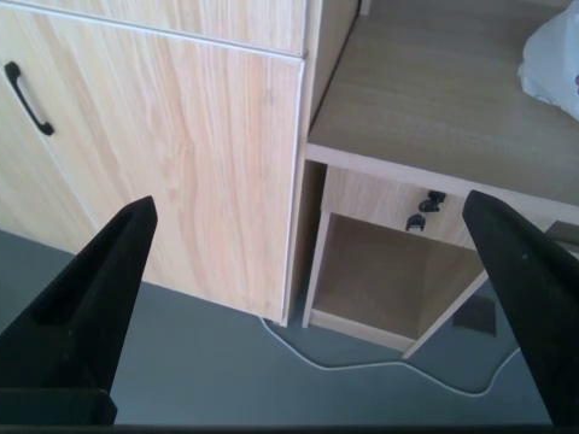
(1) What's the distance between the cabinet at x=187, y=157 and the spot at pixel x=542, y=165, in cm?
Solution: approx. 45.6 cm
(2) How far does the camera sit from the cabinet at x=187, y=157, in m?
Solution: approx. 0.565 m
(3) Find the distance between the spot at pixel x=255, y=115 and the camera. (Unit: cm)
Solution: approx. 47.3 cm
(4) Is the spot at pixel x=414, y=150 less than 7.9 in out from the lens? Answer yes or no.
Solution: no
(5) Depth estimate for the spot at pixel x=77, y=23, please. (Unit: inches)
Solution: approx. 17.2 in
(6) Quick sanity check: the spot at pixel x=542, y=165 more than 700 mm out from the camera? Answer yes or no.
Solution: no
